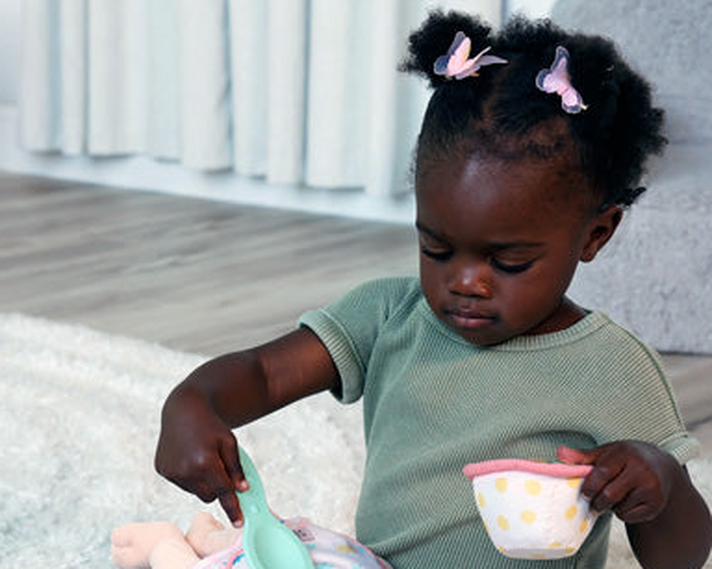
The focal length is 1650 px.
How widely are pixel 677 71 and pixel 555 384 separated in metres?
1.89

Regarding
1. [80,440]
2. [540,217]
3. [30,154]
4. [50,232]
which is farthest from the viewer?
[30,154]

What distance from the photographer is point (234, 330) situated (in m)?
2.78

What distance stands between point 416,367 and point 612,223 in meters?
0.19

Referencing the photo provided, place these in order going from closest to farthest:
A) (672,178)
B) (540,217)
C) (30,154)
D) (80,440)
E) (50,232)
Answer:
(540,217)
(80,440)
(672,178)
(50,232)
(30,154)

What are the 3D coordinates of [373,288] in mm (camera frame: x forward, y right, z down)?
(1385, 15, 3)

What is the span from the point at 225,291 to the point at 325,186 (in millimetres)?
749

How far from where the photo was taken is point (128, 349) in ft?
8.37

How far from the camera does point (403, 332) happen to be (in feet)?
4.41

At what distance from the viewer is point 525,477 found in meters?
1.14

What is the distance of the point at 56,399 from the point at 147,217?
161cm

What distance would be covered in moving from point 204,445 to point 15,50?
349cm

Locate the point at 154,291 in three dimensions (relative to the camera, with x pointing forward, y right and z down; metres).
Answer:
(3.08, -0.38, 0.01)

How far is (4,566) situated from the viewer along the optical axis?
1.65m

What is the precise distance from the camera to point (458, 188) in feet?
3.93

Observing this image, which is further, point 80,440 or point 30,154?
point 30,154

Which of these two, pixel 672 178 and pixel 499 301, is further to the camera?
pixel 672 178

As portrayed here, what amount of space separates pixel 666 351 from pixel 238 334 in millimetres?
707

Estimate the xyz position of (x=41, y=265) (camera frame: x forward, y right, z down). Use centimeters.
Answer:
(329, -63, -4)

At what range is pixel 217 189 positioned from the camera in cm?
411

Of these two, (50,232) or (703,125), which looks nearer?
(703,125)

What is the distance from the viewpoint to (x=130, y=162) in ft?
14.0

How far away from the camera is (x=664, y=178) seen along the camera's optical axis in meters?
2.76
